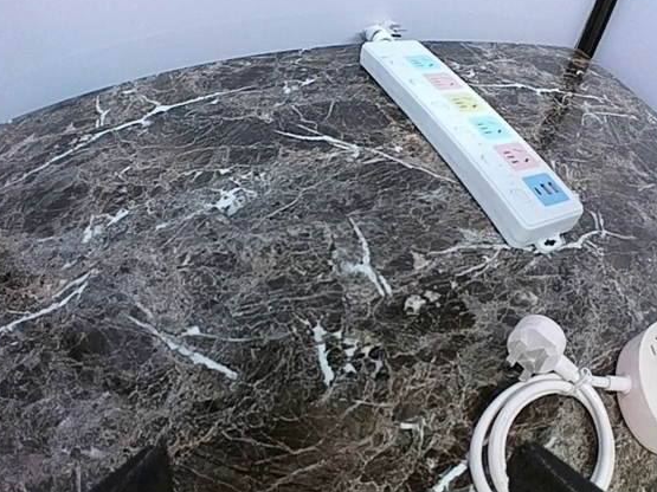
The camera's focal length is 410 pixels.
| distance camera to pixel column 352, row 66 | 46cm |
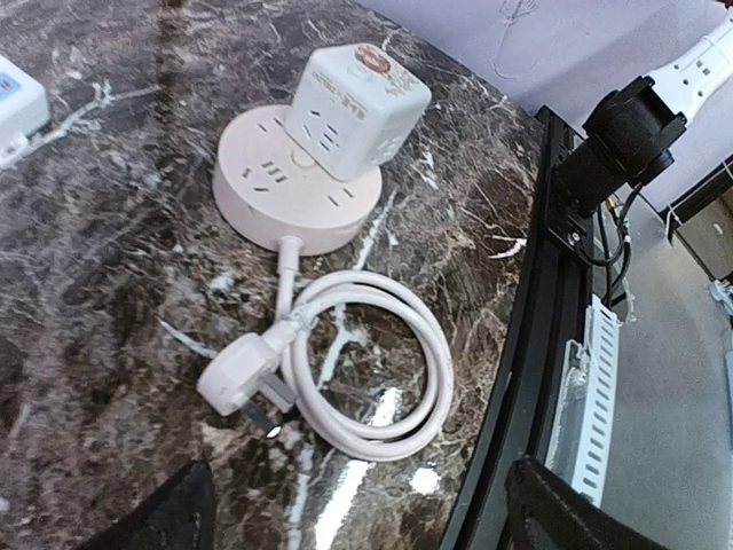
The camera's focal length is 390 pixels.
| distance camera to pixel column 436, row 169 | 32cm |
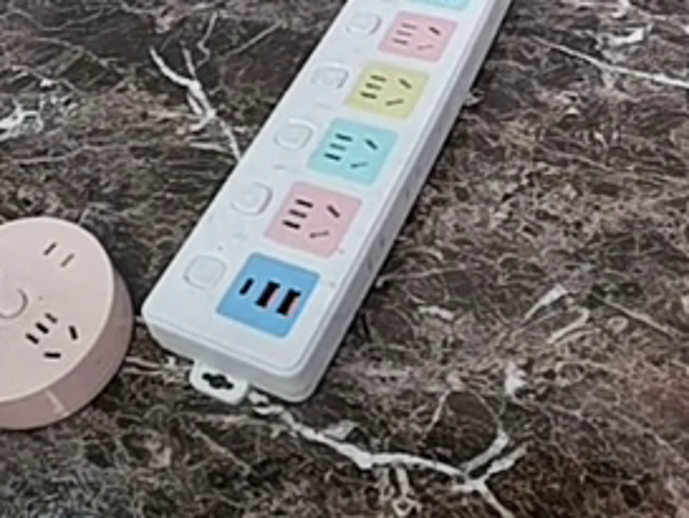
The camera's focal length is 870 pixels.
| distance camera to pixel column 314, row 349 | 35cm |
